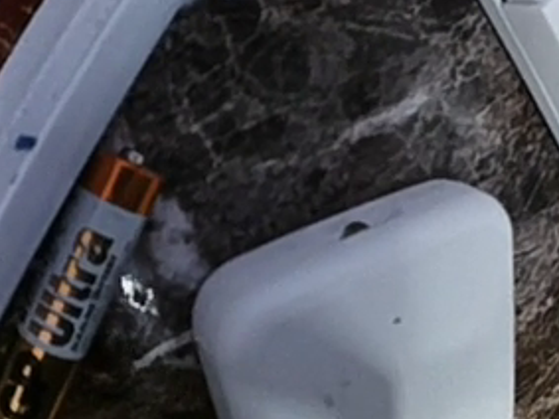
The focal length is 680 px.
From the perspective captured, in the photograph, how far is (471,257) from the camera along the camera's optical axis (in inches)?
3.97

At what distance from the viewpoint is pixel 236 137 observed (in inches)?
3.87

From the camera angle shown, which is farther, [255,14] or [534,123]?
[534,123]

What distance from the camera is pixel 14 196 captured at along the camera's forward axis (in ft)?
0.219

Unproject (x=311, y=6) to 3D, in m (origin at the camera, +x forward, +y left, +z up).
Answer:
(0.098, -0.005, 0.030)

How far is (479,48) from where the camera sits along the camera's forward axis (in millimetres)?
116

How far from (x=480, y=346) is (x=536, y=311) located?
4.6 cm

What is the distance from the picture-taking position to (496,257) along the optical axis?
10.4 cm

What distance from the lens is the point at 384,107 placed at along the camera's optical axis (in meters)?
0.109

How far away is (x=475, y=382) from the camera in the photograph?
108 millimetres

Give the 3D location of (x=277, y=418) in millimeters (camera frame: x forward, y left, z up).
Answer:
(94, 0, -30)

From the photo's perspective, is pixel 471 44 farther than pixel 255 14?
Yes

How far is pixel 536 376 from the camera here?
6.02 inches

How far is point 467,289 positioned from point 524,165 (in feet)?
0.133

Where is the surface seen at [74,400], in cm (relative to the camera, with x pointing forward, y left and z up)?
(9.8, 3.1, -2.9)

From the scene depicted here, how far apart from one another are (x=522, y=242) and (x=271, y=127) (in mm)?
66

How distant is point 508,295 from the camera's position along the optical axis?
10.7 cm

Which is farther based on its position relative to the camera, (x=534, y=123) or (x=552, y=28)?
(x=534, y=123)

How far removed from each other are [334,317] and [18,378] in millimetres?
43

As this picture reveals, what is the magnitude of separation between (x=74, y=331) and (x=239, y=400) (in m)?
0.025

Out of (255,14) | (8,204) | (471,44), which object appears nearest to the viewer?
(8,204)

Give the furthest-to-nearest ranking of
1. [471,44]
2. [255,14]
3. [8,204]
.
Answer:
[471,44], [255,14], [8,204]

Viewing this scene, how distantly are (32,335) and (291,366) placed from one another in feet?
0.114
